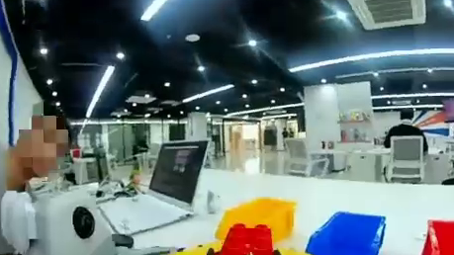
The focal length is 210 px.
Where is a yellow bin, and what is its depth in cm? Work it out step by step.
Location: (265, 211)
Opposite edges: (222, 217), (293, 221)
Apparent size = √((293 − 222)² + (221 − 217)²) = 71 px
Actual size ≈ 16.5 cm
Depth = focal length × actual size ÷ apparent size = 210 × 16.5 ÷ 71 = 48.8 cm
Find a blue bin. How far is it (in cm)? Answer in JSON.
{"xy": [349, 240], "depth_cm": 36.5}
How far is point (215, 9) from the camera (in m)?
2.275
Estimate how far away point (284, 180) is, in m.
1.165
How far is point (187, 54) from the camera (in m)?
3.509
